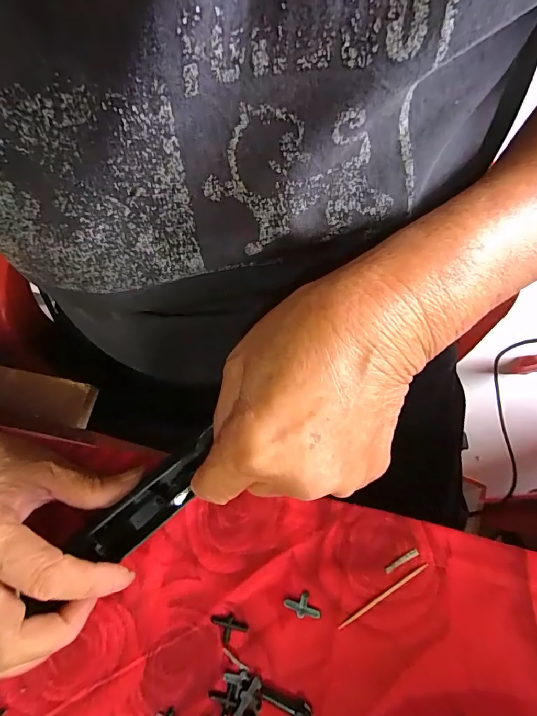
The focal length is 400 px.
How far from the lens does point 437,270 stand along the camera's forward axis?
0.156 metres

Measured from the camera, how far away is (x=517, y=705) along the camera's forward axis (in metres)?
0.213

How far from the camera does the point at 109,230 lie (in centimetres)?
17.6

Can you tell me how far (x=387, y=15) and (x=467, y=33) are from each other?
0.092 feet

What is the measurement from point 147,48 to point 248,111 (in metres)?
0.042

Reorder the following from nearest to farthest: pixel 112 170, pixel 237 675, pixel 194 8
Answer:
pixel 194 8
pixel 112 170
pixel 237 675

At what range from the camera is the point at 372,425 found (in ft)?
0.535

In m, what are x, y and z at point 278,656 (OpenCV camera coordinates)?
(0.005, 0.168, 0.224)

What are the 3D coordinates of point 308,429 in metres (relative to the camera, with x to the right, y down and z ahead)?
(0.015, 0.027, 0.152)

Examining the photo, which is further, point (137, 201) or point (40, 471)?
point (40, 471)

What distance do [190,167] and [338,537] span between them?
215 mm

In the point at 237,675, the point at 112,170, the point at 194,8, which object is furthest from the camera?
the point at 237,675

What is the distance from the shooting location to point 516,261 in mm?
166

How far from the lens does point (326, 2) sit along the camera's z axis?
0.122m

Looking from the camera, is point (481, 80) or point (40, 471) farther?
point (40, 471)

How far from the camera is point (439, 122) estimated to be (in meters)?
0.166

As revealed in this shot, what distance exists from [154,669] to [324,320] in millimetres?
220

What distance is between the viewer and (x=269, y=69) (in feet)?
0.449

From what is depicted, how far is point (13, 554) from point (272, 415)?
0.467 ft

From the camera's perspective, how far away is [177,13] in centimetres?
11.0

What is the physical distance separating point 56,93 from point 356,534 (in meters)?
0.258

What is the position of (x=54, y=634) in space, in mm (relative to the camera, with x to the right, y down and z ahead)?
(-103, 134, 192)
